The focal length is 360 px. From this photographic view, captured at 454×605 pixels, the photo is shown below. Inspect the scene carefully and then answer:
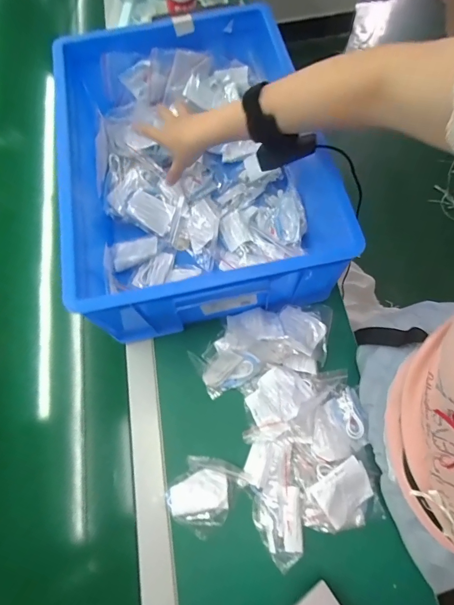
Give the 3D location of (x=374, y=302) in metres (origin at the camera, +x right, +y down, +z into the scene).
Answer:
(0.460, -0.001, 1.119)

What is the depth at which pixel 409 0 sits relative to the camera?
1.945 meters

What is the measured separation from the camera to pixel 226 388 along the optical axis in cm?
50.9

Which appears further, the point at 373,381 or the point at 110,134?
the point at 110,134

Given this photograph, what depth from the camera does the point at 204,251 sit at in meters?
0.583

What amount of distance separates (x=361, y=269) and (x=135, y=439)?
899 millimetres

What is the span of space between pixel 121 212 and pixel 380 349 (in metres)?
0.437

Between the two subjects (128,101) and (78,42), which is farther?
(128,101)

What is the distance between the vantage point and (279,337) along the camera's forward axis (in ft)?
1.593

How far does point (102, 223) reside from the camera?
1.852 feet

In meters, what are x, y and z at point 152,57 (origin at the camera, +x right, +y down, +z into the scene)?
(-0.119, -0.393, 0.571)

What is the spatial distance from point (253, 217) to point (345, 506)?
422 mm

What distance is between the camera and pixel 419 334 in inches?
15.32

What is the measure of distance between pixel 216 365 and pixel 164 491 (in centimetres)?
17.5

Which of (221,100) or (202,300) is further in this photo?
(221,100)

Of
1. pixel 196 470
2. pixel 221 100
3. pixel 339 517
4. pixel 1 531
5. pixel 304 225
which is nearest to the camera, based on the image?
pixel 339 517

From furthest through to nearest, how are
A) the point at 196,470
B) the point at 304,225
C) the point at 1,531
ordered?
the point at 1,531
the point at 304,225
the point at 196,470

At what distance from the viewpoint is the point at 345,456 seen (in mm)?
463

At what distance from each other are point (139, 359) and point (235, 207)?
0.952 feet

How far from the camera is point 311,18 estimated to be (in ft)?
5.878

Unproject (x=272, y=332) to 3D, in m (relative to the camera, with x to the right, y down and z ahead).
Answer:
(0.063, 0.041, 0.491)

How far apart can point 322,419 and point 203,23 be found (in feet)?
2.036

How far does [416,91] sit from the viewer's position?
31.7 centimetres
